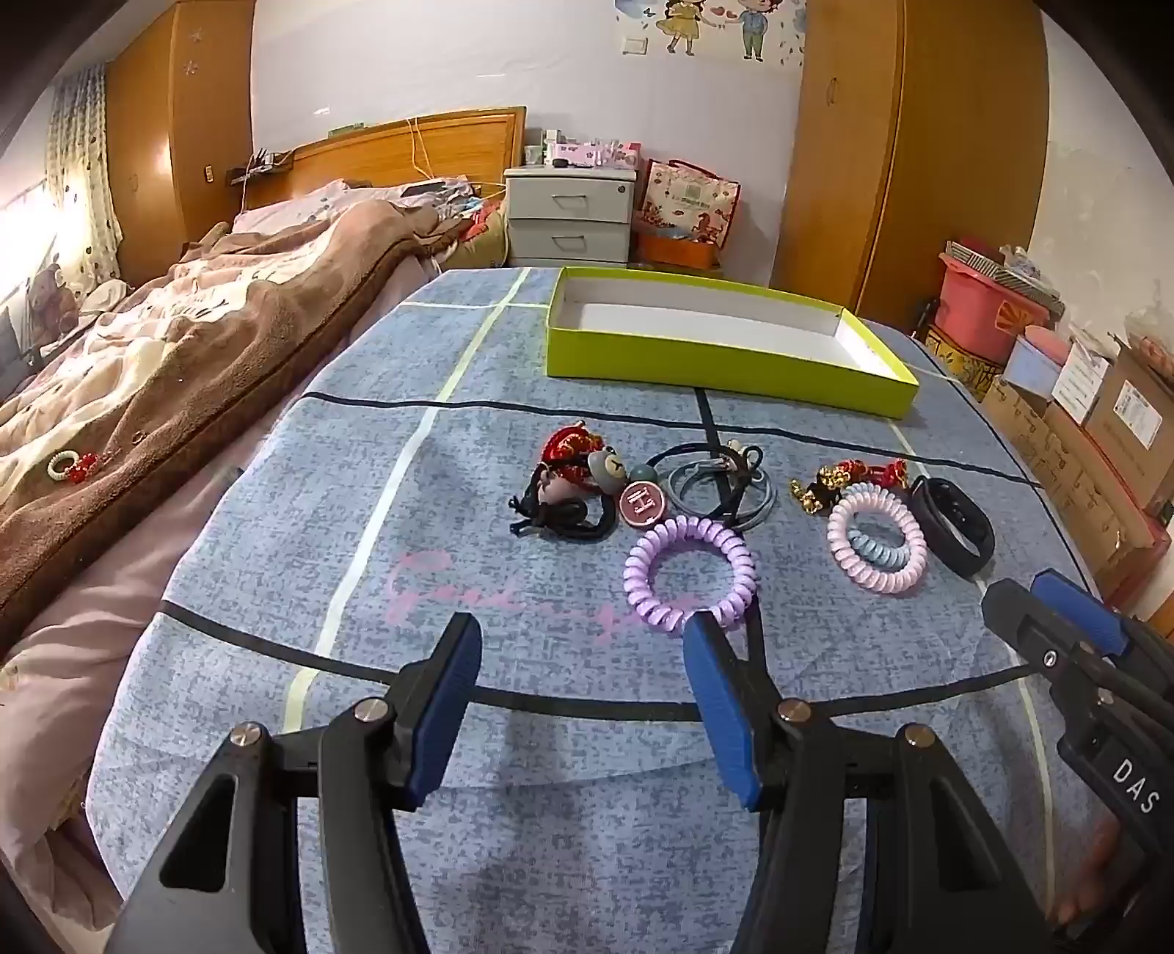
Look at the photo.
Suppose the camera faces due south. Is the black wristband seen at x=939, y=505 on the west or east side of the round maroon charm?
west
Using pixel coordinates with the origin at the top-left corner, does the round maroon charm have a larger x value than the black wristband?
no
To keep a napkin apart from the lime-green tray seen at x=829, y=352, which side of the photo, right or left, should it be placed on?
left
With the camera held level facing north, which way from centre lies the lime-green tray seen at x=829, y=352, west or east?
east
